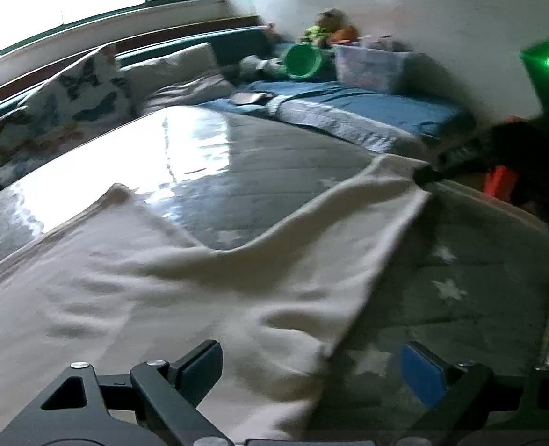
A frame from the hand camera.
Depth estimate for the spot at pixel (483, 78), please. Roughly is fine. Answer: 153 centimeters
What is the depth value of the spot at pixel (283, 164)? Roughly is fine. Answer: 40 centimeters
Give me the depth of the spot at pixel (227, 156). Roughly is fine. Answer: 43 centimeters
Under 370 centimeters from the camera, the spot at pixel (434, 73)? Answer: yes
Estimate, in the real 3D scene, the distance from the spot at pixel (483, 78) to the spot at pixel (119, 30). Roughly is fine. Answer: 251 centimeters
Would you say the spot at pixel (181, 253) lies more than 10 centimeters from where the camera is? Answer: yes
